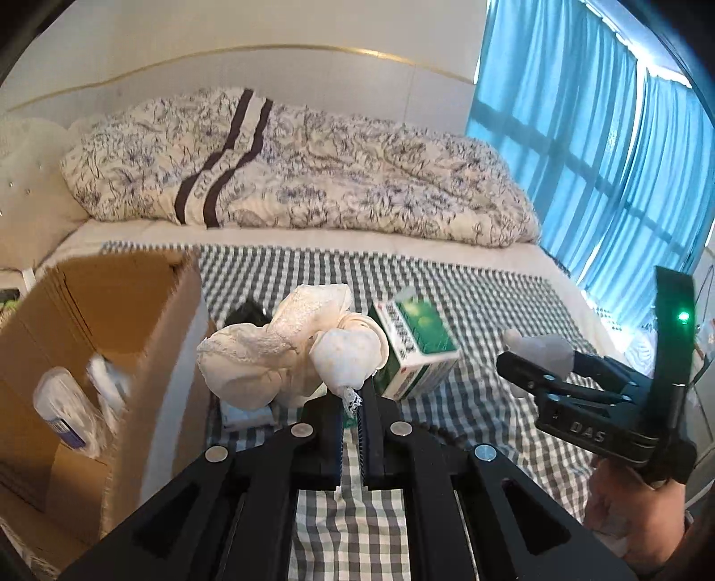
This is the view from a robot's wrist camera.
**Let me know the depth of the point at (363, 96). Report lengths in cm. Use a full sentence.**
The estimated depth of the point at (363, 96) from the camera is 100.1 cm.

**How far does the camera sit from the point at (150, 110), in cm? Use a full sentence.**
The depth at the point at (150, 110) is 57.2 cm.

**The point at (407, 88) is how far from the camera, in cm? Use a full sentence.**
Measured from the camera, the point at (407, 88) is 97.6 cm away.

